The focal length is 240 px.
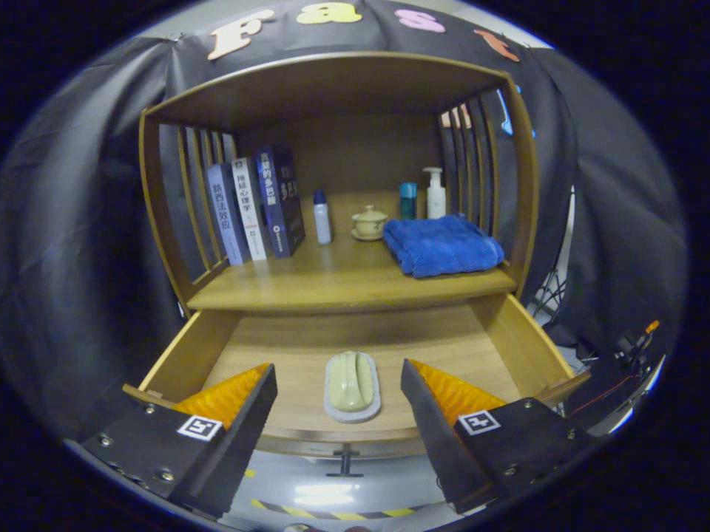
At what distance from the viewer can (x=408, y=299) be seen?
0.32 metres

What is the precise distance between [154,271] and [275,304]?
24.07 inches

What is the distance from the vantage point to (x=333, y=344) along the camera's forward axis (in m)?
0.40

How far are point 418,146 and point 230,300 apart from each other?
1.958 ft

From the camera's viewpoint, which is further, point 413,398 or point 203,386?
point 203,386

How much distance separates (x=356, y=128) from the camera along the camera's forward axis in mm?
527

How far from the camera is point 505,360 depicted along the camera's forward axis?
0.31m

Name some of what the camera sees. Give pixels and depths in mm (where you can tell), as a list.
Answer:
- drawer (512, 347): 298 mm
- small white bottle (322, 216): 525 mm
- lidded cup (369, 222): 522 mm
- folded blue towel (443, 247): 359 mm
- pump bottle (435, 193): 526 mm
- small knob (344, 462)

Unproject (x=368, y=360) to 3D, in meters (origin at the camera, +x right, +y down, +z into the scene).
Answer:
(0.022, 0.161, 0.336)

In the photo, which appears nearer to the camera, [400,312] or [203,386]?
[203,386]

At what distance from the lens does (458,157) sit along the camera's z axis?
0.46m

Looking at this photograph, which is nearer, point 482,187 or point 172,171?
point 482,187

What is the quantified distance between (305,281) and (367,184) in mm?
361

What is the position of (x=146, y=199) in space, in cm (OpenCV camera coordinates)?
(-29.6, -11.6, 23.9)

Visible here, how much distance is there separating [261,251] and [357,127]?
16.93 inches

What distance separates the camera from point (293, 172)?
1.807 feet

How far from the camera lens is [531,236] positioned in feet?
0.90

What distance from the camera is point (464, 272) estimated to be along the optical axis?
36.5 centimetres
